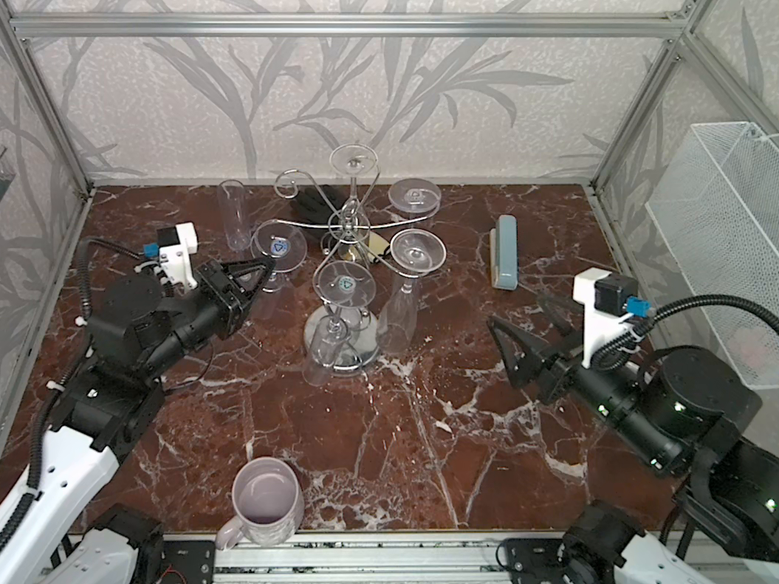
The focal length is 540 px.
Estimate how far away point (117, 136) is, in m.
1.183
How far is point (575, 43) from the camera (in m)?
1.026
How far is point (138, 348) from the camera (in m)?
0.527
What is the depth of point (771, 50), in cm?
82.2
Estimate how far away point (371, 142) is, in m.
1.207
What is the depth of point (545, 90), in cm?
110.8
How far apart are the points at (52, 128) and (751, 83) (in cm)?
125.6
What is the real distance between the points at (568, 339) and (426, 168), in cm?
75.9
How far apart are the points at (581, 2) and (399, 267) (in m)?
0.648
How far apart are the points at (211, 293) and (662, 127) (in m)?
0.966
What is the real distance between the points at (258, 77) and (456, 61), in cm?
38.9
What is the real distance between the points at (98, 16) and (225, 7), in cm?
22.4
